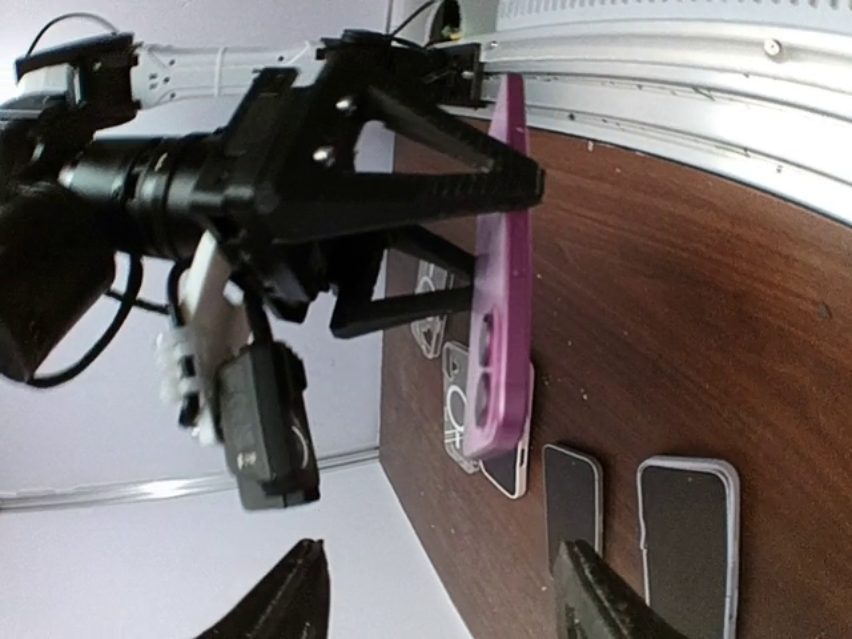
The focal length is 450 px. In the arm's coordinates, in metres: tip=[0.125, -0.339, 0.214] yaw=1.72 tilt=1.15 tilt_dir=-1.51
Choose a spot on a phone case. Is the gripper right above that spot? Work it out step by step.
Phone case: at (696, 465)
Where the gripper would land: (813, 385)
Gap right in the image: about -0.048 m
Gap up in the image: about -0.070 m
Image right, in the arm's axes = (cos(yaw), sin(yaw)) = (cos(1.72), sin(1.72)) = (-0.149, 0.989)
Image up, in the arm's axes = (-sin(yaw), cos(yaw)) = (-0.989, -0.149)
Move = gap right * image right + gap up * image up = -0.048 * (-0.149, 0.989) + (-0.070) * (-0.989, -0.149) = (0.076, -0.037) m
Goal = tip + move = (0.125, -0.339) + (0.076, -0.037) = (0.201, -0.376) m
Length of the move = sqrt(0.076^2 + (-0.037)^2) = 0.085 m
Lined up (within 0.02 m)? 0.085 >= 0.02, so no
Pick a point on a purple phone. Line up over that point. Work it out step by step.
Purple phone: at (498, 365)
Where the gripper would land: (813, 385)
Gap right in the image: about -0.025 m
Gap up in the image: about 0.036 m
Image right, in the arm's axes = (cos(yaw), sin(yaw)) = (cos(1.72), sin(1.72)) = (-0.149, 0.989)
Image up, in the arm's axes = (-sin(yaw), cos(yaw)) = (-0.989, -0.149)
Move = gap right * image right + gap up * image up = -0.025 * (-0.149, 0.989) + 0.036 * (-0.989, -0.149) = (-0.032, -0.030) m
Goal = tip + move = (0.125, -0.339) + (-0.032, -0.030) = (0.093, -0.369) m
Length of the move = sqrt((-0.032)^2 + (-0.030)^2) = 0.044 m
Lined up to begin with (within 0.02 m)? 0.044 >= 0.02, so no
